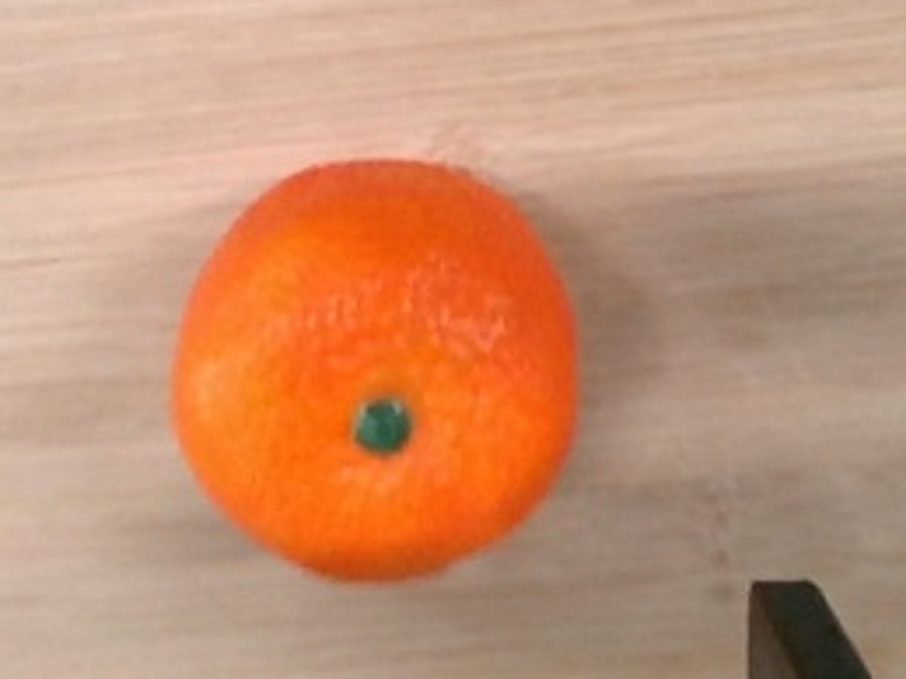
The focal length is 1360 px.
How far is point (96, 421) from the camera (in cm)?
26.4
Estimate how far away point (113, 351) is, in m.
0.260
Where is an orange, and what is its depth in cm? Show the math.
Pixel: (376, 369)
Opposite edges: (376, 162), (376, 582)
Size in pixels = 582 - 162 = 420 px
Real size ≈ 6.8 cm
Distance from the camera = focal length * real size / size in pixels = 1360 * 6.8 / 420 = 22.0 cm
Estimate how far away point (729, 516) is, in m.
0.268
